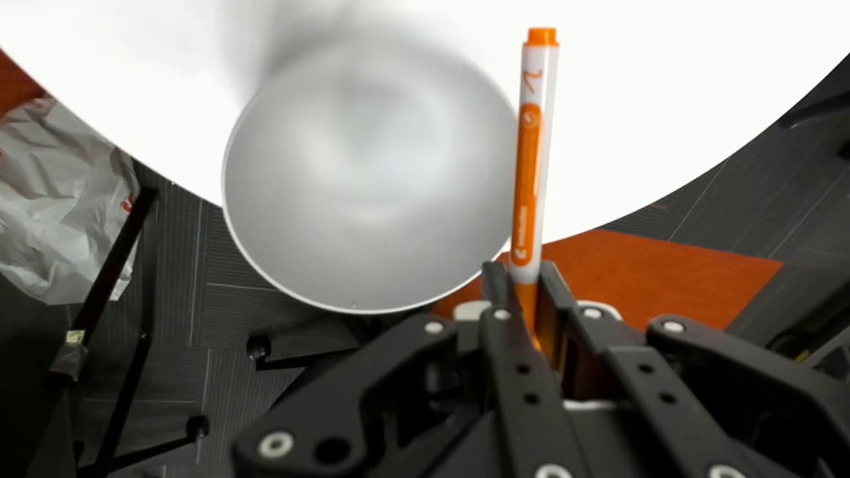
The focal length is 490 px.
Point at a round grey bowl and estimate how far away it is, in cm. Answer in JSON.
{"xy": [367, 176], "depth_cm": 32.8}
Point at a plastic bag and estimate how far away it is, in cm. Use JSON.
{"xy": [69, 184], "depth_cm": 82.4}
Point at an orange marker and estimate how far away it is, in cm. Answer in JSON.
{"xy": [541, 48], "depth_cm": 13.4}
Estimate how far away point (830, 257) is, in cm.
167.8
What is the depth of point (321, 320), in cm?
155.2
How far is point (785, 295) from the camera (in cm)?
176.1
